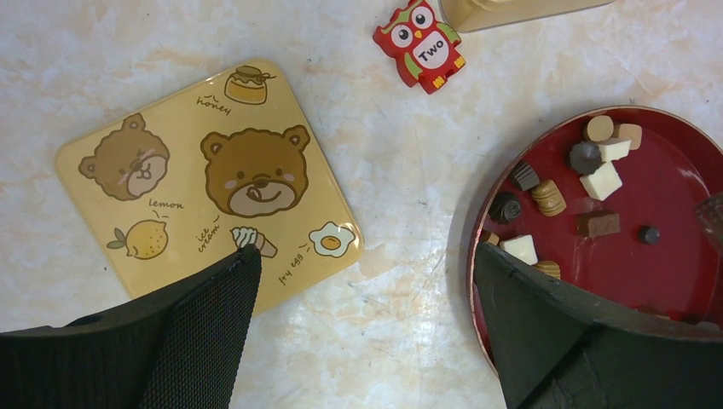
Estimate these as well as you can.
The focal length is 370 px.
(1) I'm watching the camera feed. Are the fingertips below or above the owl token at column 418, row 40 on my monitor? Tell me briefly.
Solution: The fingertips appear below the owl token at column 418, row 40 in the image.
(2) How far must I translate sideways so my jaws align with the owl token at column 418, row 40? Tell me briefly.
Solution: Should be 4.0 centimetres to the right.
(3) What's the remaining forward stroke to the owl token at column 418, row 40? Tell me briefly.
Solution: Something like 21.1 centimetres.
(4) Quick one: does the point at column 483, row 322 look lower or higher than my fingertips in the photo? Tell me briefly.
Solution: In the photo, the point at column 483, row 322 appears lower than the fingertips.
